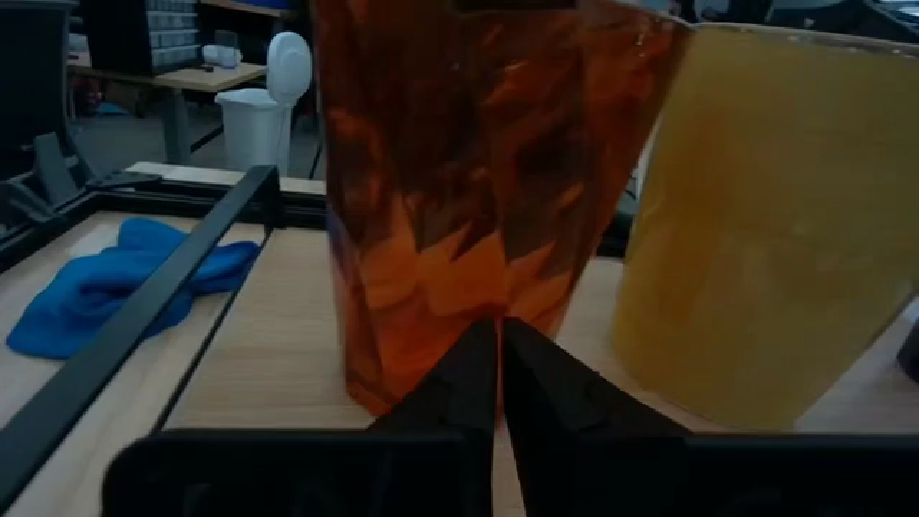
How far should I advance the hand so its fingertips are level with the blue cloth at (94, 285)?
That'd be 0.234 metres.
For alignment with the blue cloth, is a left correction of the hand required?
Yes
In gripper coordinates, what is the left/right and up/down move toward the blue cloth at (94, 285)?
It's 0.299 metres left and 0.083 metres down in the gripper's frame.
